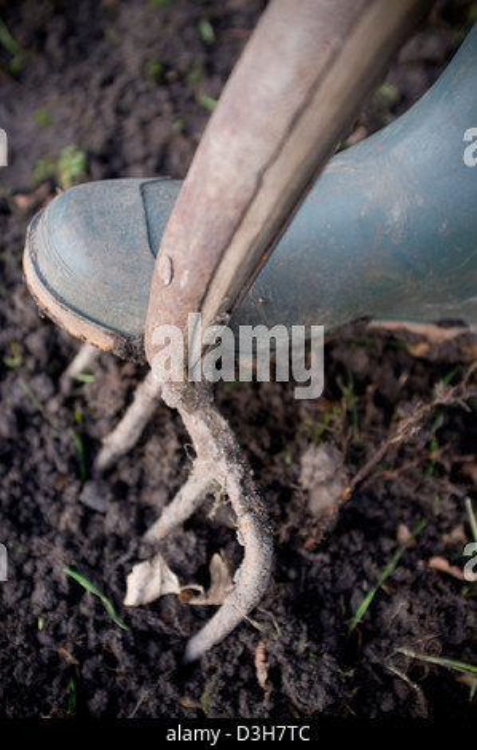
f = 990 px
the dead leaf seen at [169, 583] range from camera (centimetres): 60.1
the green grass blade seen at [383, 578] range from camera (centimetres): 61.9
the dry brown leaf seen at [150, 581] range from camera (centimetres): 60.1
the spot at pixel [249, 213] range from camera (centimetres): 44.5
